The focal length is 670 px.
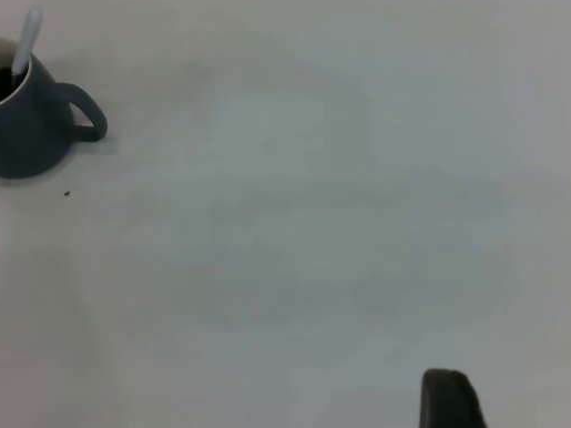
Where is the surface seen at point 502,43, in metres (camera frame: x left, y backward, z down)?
(-0.180, -0.560, -0.141)

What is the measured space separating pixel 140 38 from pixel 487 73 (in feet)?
0.95

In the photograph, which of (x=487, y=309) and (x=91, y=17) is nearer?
(x=487, y=309)

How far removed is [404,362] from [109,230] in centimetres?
23.0

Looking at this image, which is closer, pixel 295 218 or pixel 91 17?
pixel 295 218

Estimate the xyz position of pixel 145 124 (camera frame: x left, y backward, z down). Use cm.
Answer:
(11.0, -54.1, -7.1)

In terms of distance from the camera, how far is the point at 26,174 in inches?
20.54

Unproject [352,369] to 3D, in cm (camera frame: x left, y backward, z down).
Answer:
(-4.3, -42.9, 10.0)

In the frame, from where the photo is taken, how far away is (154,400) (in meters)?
0.43

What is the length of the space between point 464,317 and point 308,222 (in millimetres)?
127

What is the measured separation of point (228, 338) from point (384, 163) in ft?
0.58

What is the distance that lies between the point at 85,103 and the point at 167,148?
67 mm

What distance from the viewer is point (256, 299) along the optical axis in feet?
1.50

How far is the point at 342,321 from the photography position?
0.45 metres

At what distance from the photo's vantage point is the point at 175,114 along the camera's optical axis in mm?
543

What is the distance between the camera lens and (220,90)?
1.814ft

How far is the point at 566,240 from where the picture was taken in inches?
18.33

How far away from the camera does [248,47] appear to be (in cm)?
57.4

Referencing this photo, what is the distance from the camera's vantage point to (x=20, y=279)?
48.0 centimetres

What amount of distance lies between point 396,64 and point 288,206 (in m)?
0.16

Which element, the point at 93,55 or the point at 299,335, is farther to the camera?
the point at 93,55
